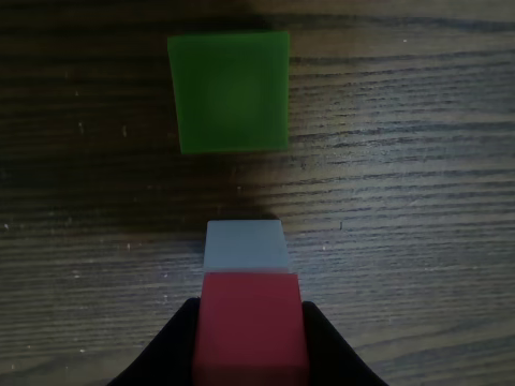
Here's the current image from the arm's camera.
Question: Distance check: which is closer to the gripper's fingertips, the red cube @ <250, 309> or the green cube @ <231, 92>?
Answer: red cube

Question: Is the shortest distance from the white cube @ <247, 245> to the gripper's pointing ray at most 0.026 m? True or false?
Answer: True.

